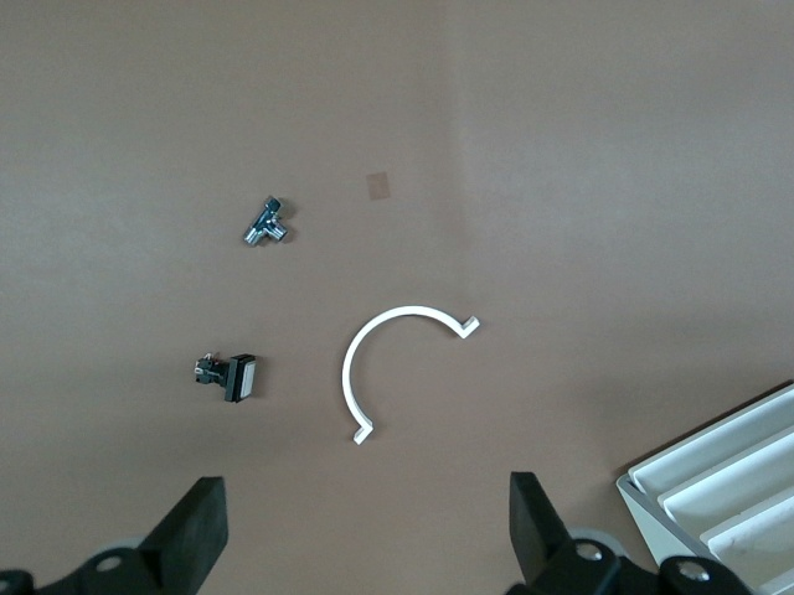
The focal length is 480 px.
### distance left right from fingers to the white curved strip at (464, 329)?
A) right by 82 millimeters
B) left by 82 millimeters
A)

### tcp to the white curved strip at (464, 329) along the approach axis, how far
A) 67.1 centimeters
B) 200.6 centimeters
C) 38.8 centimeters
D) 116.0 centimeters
C)

